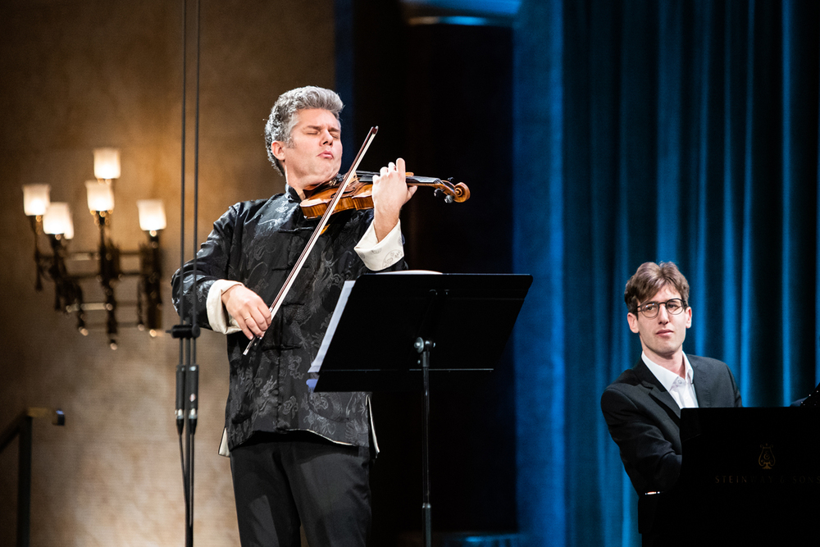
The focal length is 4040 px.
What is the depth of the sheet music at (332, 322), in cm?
967.8
